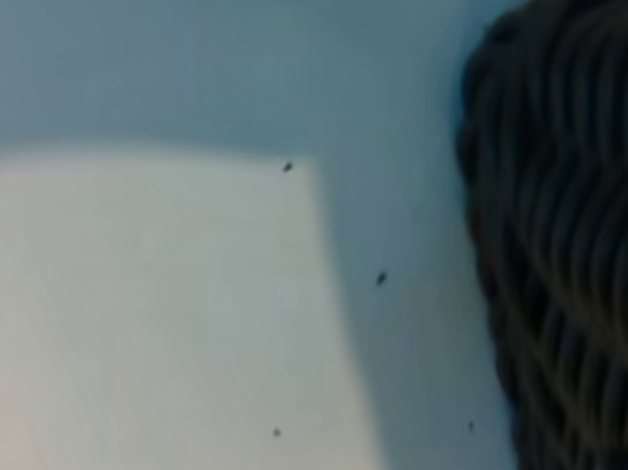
Looking at this photo, is the spot at (123, 147) farther from the camera than the spot at (303, 391)? No
How far is it from the spot at (303, 391) over to the spot at (123, 147)? No need to be exact. Around 5 cm
Tell me the distance between the camera and the spot at (139, 274). No need to be exact. Around 15 cm
Can you tell how far the spot at (252, 348) is from the camera? No need to be exact. Around 16 cm
What's the depth to the spot at (149, 256)? No need to be exact. Around 15 cm
